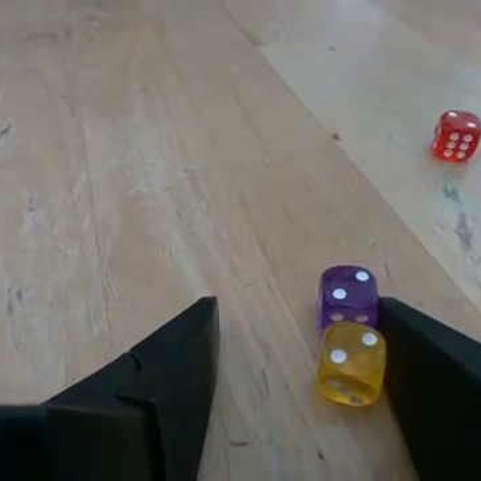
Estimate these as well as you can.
<question>With the camera's rightward direction counted as positive, is the sideways correction the gripper needs to line up with the tiny red die at pixel [456, 136] negative or positive?</question>
<answer>positive</answer>
<question>In a depth map where nearer surfaces are rendered brighter, which of the tiny purple die at pixel [349, 294] or the tiny red die at pixel [456, 136] would appear darker?</question>
<answer>the tiny red die</answer>
<question>Would a depth camera at this viewpoint give the tiny red die at pixel [456, 136] a greater depth reading than the tiny purple die at pixel [349, 294]?</question>
<answer>yes</answer>
<question>A scanner reads this picture one horizontal line at a time, beginning with the bottom line. Which of the tiny red die at pixel [456, 136] or the tiny purple die at pixel [349, 294] does it reach first?</question>
<answer>the tiny purple die</answer>
<question>Trading the positions of the tiny yellow die at pixel [353, 364] and the tiny red die at pixel [456, 136], which of them, the tiny yellow die at pixel [353, 364] or the tiny red die at pixel [456, 136], moves to the right?</question>
<answer>the tiny yellow die</answer>
<question>Measuring distance in pixels from the image's bottom edge, which of the tiny purple die at pixel [349, 294] or the tiny red die at pixel [456, 136] is farther?</question>
<answer>the tiny red die</answer>
